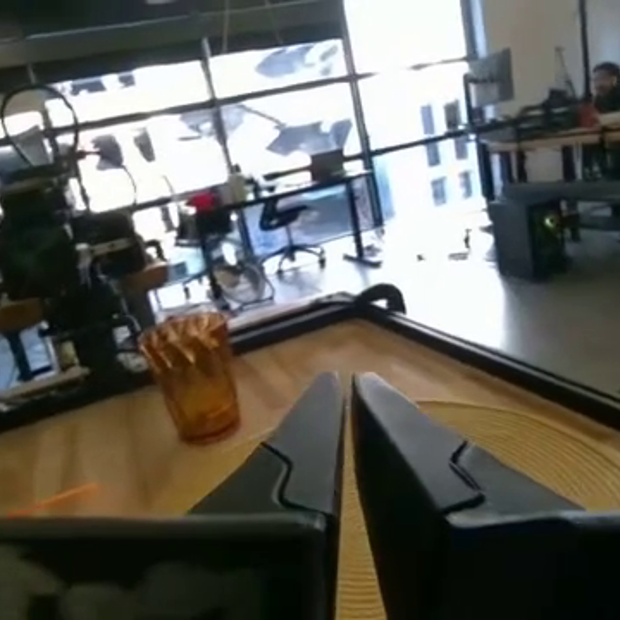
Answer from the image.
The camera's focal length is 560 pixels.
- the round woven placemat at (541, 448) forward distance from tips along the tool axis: 26.8 cm
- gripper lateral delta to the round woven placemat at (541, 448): 17.0 cm right
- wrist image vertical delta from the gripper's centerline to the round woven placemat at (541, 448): 19.6 cm down
